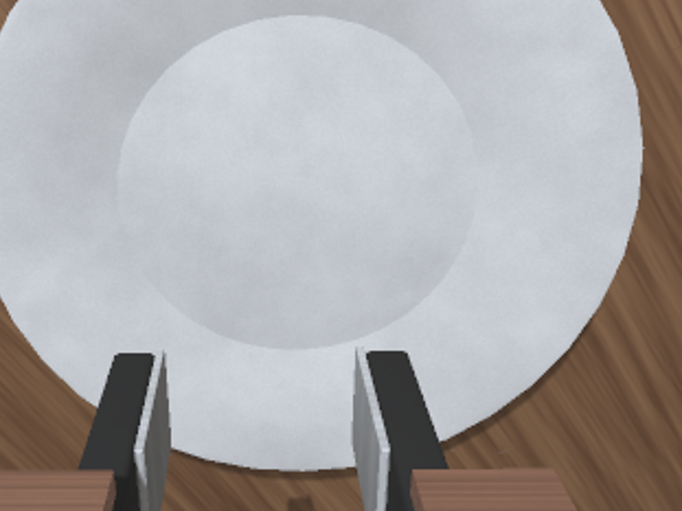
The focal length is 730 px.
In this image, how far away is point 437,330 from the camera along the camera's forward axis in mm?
280

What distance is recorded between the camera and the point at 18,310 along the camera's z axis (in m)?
0.248

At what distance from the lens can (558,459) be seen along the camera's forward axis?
324 millimetres

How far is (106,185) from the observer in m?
0.244

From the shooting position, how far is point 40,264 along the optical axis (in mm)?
246

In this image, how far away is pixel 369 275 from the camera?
0.272 meters

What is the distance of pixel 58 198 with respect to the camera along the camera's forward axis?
0.239 meters

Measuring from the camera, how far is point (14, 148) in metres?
0.225

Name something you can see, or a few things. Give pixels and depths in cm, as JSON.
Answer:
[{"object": "plate", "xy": [305, 148], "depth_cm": 24.7}]
